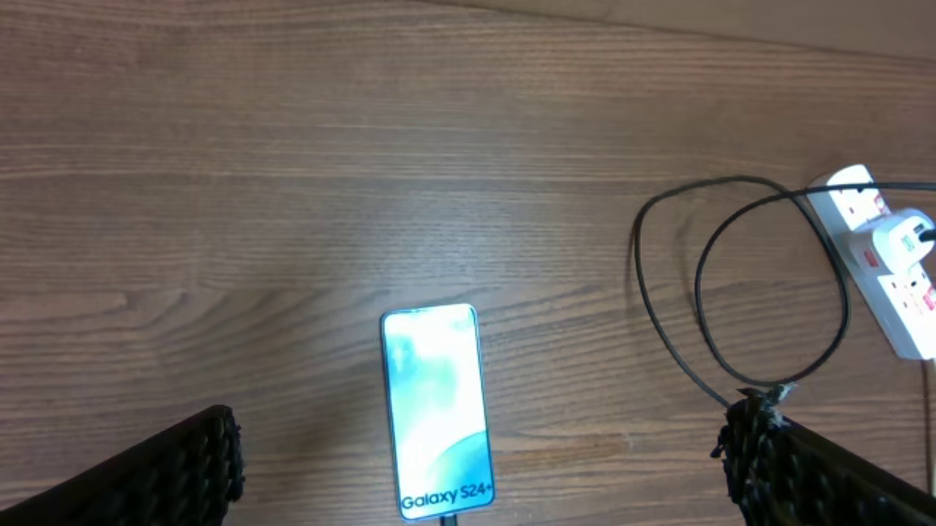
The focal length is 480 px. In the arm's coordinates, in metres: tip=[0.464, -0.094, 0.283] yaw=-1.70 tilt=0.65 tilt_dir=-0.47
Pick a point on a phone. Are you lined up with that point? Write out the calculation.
Phone: at (443, 466)
Where the gripper would land if lowered straight down: (376, 360)
Offset right in the image ≈ 0.054 m
Offset up in the image ≈ -0.081 m
Image right, in the arm's axes = (cos(yaw), sin(yaw)) = (cos(-1.70), sin(-1.70)) = (-0.129, -0.992)
Image up, in the arm's axes = (-sin(yaw), cos(yaw)) = (0.992, -0.129)
Move = offset right × image right + offset up × image up = 0.054 × (-0.129, -0.992) + (-0.081) × (0.992, -0.129) = (-0.087, -0.043) m
Target = tip + move = (0.464, -0.094) + (-0.087, -0.043) = (0.377, -0.137) m
Distance to move = √((-0.087)² + (-0.043)²) = 0.097 m
Lined up (within 0.02 m)? 0.097 ≥ 0.02, so no
